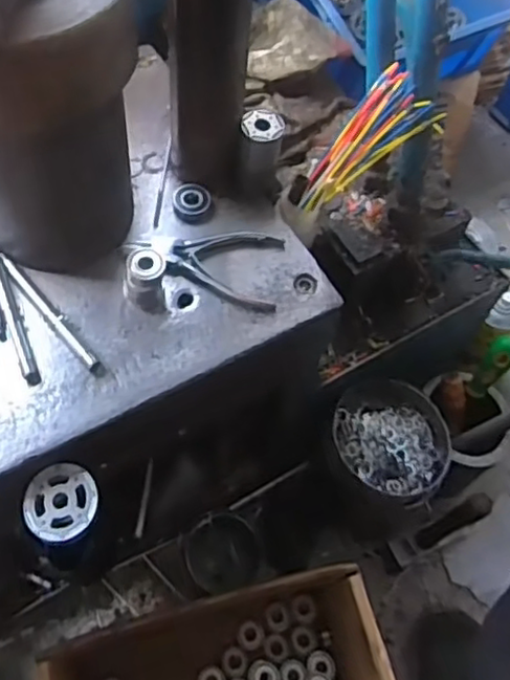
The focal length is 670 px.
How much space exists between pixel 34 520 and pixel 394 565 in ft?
1.804

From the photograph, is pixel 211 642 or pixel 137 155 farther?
pixel 211 642

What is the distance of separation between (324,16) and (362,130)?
15.48 inches

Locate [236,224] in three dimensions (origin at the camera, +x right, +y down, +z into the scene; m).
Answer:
(-0.018, -0.107, 0.596)

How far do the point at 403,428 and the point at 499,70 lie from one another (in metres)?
0.844

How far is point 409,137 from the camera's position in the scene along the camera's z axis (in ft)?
1.997

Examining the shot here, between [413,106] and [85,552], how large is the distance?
22.83 inches

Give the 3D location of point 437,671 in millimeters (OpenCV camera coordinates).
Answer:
(200, 359, 874)

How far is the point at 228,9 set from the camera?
17.76 inches

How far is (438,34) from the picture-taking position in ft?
1.706

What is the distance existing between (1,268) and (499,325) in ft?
2.120

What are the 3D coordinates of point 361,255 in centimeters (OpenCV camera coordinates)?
(10.8, -9.3, 69.8)

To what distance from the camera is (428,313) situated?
79.5 centimetres

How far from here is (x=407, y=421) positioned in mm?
812

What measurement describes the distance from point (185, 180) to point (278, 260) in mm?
116

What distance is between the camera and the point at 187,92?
1.719 feet

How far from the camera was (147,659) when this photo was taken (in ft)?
2.698

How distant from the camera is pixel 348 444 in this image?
2.594ft

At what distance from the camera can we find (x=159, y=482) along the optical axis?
2.809ft
